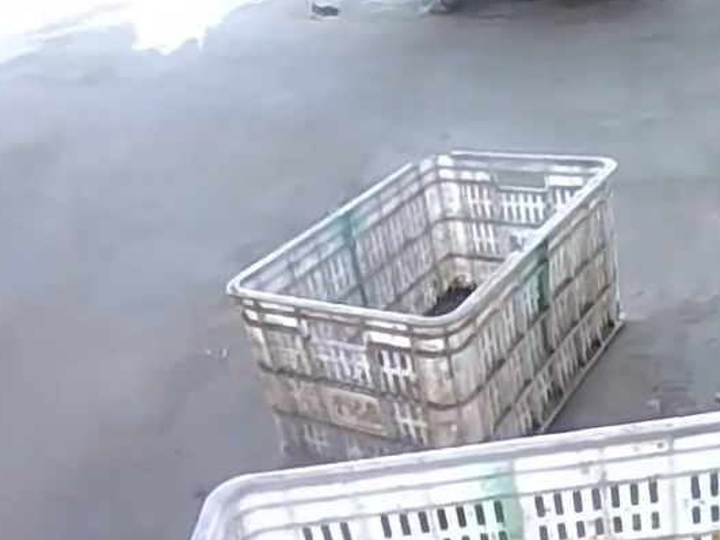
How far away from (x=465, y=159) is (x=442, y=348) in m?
0.567

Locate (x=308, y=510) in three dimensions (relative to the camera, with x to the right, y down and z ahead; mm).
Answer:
(-44, 219, 807)

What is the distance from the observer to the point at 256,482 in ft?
2.633

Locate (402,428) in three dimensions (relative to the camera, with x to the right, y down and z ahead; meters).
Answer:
(0.056, 0.203, 1.122)

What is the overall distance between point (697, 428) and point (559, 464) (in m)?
0.126

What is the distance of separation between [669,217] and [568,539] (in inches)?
43.89

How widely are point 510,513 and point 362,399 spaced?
0.375 metres

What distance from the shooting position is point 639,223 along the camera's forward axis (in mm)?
1752

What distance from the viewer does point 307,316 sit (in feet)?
3.725

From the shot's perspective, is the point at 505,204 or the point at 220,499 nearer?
the point at 220,499

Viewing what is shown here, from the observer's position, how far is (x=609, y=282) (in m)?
1.392

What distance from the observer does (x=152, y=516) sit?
1350mm

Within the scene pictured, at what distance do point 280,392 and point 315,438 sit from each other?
0.274 ft

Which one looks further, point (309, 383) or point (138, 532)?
point (138, 532)

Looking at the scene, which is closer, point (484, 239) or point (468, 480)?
point (468, 480)

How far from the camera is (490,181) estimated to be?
148.9 centimetres

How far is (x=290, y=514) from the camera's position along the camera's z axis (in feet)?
2.657

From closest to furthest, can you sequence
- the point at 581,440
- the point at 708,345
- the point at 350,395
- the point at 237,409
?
the point at 581,440, the point at 350,395, the point at 708,345, the point at 237,409

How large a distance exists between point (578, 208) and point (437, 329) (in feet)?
1.259

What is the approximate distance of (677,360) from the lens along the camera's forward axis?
1306 mm

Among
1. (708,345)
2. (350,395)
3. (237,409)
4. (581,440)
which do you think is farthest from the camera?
(237,409)

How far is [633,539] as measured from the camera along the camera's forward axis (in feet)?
2.627

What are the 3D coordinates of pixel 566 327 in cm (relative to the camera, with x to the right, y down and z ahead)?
(31.1, 8.7, 128.6)
